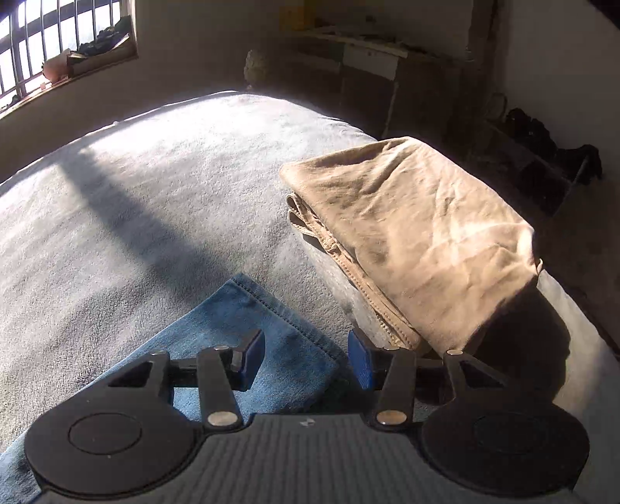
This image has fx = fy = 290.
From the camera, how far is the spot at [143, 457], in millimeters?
Approximately 40 millimeters.

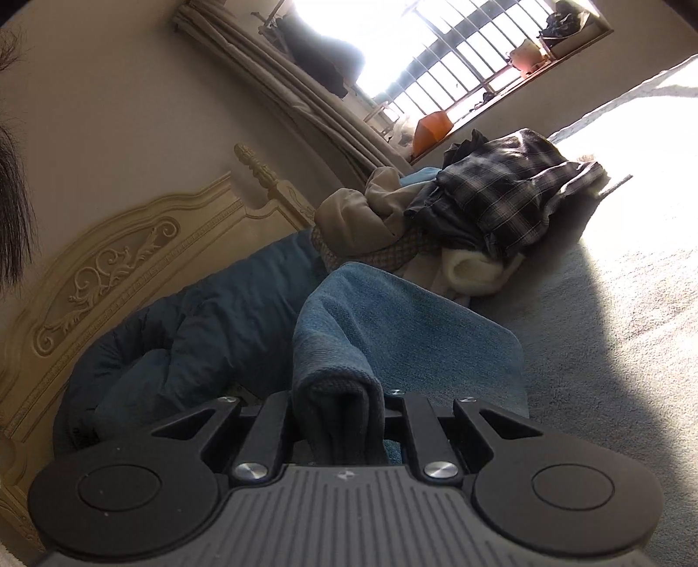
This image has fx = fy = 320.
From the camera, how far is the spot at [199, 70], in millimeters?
Approximately 1474 millimeters.

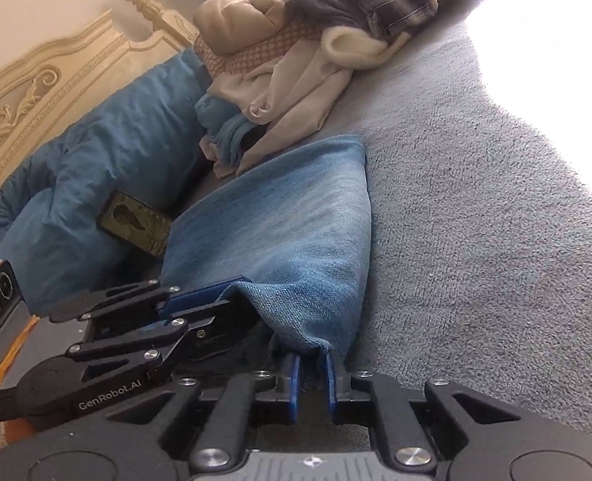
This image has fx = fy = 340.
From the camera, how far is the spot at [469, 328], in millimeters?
Approximately 149 millimeters.

